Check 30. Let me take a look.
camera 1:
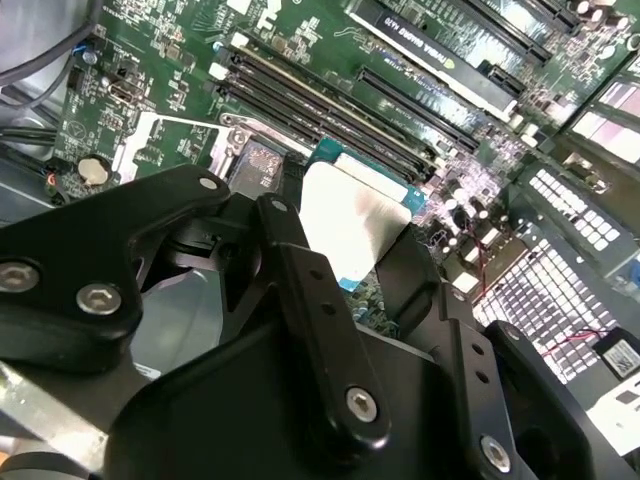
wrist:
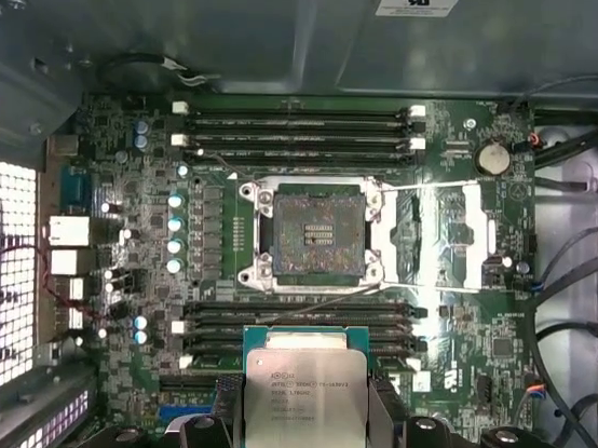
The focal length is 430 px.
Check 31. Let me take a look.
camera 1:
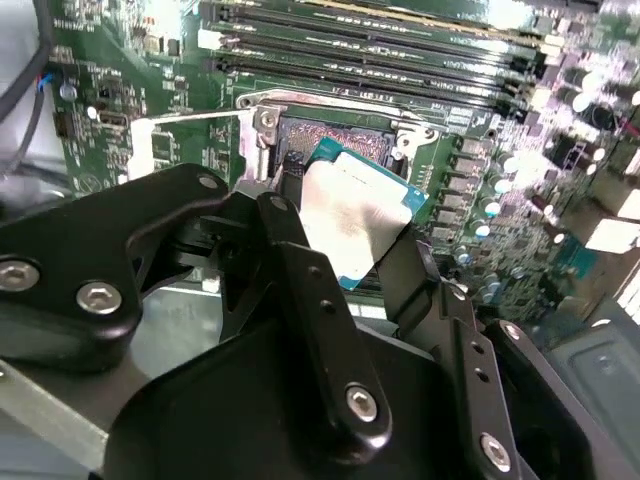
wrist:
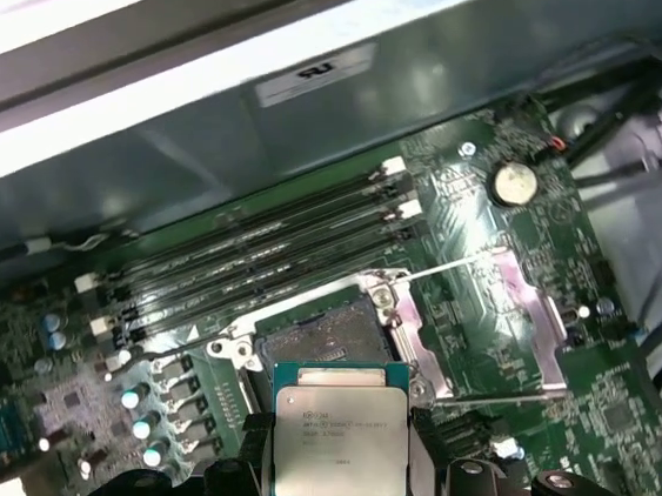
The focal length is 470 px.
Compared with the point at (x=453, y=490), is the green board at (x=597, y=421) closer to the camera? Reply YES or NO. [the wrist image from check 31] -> NO
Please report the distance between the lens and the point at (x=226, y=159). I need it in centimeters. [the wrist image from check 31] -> Maybe 15.6 centimeters.
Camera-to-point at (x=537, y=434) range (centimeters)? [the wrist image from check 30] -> Estimated at 29.9 centimeters.
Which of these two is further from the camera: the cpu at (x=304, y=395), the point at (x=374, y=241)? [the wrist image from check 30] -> The point at (x=374, y=241) is more distant.
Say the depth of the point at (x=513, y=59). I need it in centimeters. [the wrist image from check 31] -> Maybe 17.1 centimeters.
